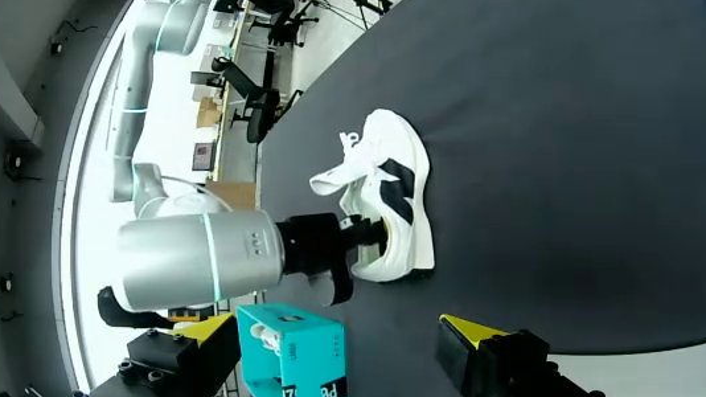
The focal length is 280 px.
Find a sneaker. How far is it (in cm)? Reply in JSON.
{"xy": [384, 174], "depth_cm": 40.3}
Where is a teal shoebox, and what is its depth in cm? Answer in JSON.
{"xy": [298, 385], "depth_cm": 50.3}
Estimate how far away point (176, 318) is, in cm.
197.0
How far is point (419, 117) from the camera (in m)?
0.441
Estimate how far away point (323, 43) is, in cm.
248.7
